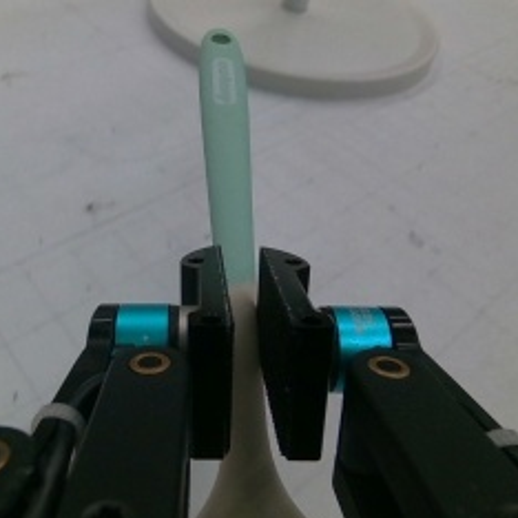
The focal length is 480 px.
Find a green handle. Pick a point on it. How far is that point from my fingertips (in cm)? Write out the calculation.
Where the fingertips would meet: at (236, 297), depth ≈ 11.4 cm
Green handle: at (224, 122), depth ≈ 14.4 cm
Ahead = object depth - fingertip depth = 14.4 - 11.4 = 3.0 cm
Right of the fingertips ≈ -0.1 cm
Down from the fingertips ≈ -5.0 cm
Total distance = √(ahead² + right² + down²) = √(3.0² + (-0.1)² + (-5.0)²) = 5.8 cm
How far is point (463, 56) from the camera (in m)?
0.35
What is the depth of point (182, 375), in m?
0.07
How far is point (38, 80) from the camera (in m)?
0.27
